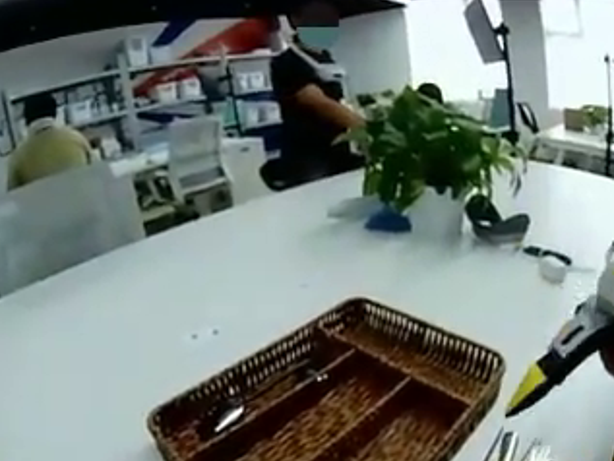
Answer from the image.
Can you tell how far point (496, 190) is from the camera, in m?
1.326
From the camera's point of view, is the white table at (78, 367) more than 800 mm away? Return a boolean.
false
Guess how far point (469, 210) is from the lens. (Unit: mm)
929
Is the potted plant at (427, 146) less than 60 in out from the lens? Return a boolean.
true
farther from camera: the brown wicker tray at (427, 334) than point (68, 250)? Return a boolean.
false
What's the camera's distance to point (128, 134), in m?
4.669
